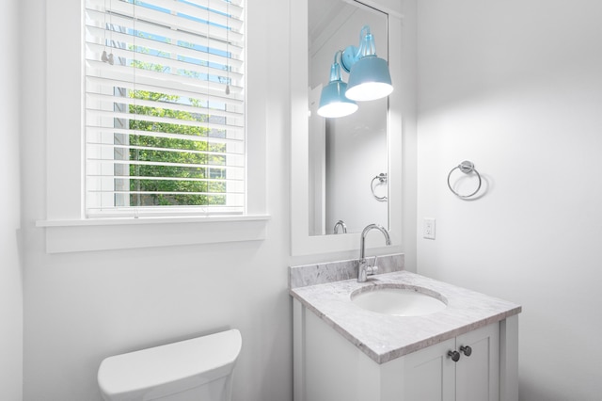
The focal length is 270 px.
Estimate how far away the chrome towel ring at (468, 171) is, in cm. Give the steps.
Edges: (464, 160), (464, 200)
True span ≈ 19.4 cm
Apparent span = 200 − 160 = 40 px
Distance from the camera = focal length × true span / apparent span = 270 × 19.4 / 40 = 130.9 cm
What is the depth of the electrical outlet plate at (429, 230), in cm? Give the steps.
Edges: (429, 218), (429, 239)
True span ≈ 12.1 cm
Apparent span = 239 − 218 = 21 px
Distance from the camera = focal length × true span / apparent span = 270 × 12.1 / 21 = 155.6 cm
